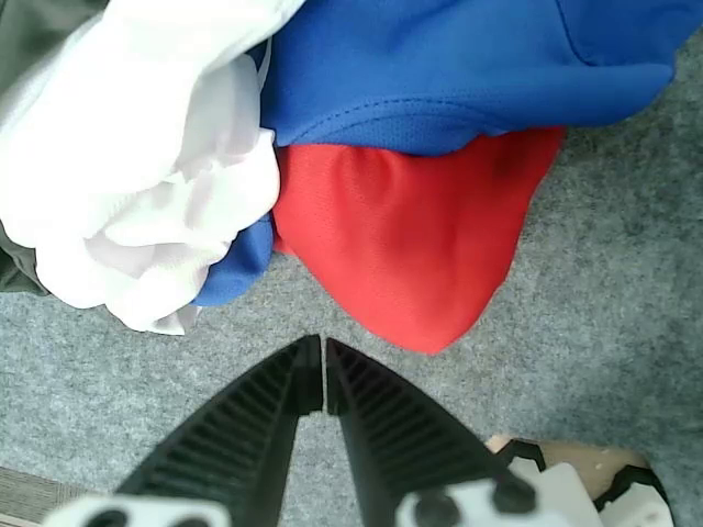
[INFO] depth reading for point [343, 453]: 25.2 centimetres
[INFO] Euclidean point [315, 216]–point [497, 32]: 7.9 centimetres
[INFO] point [113, 358] distance from lens: 25.8 centimetres
[INFO] measured depth of point [497, 32]: 14.7 centimetres
[INFO] further back: point [51, 161] or point [607, 448]: Point [607, 448]
[INFO] 3D dist point [607, 448] to point [648, 150]: 13.9 centimetres
[INFO] estimated 3D distance, point [51, 161] to point [343, 453]: 18.9 centimetres
